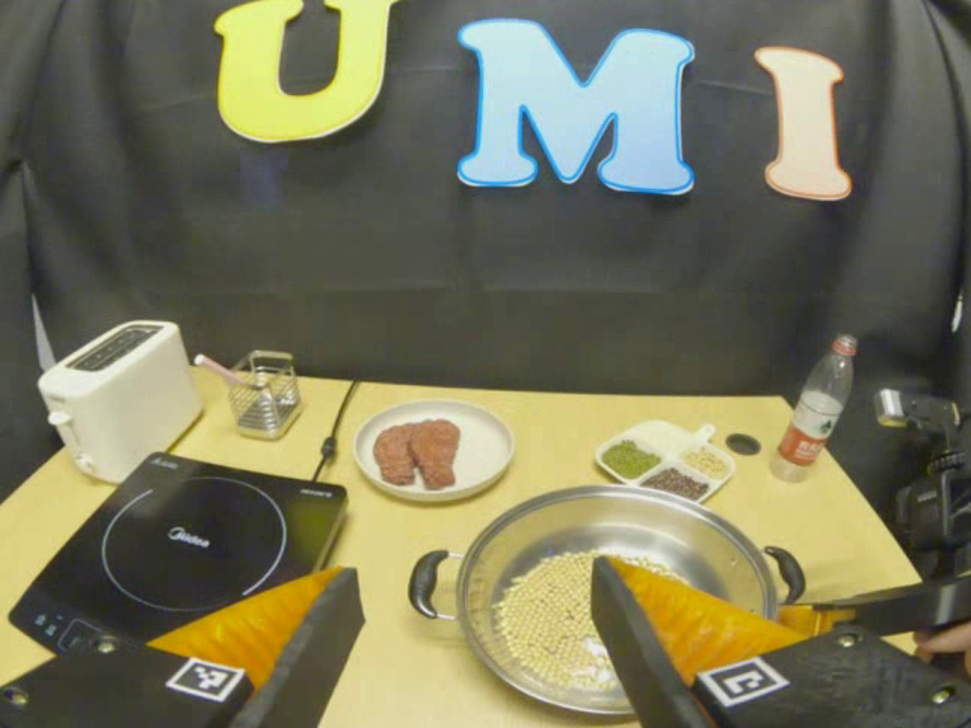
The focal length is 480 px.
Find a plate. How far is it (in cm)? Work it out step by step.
Position in the image: (485, 452)
Edge pixels: (354, 450), (514, 450)
Span in pixels = 514 − 354 = 160 px
True span ≈ 22.8 cm
Distance from the camera = focal length × true span / span in pixels = 480 × 22.8 / 160 = 68.4 cm
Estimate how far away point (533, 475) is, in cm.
63.5
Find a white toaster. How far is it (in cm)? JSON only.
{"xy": [123, 399], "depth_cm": 51.0}
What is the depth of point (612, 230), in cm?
75.9
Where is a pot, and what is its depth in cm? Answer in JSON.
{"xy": [606, 520], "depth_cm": 49.0}
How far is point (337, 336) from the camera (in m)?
0.85
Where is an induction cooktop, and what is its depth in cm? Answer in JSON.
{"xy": [203, 530], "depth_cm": 41.7}
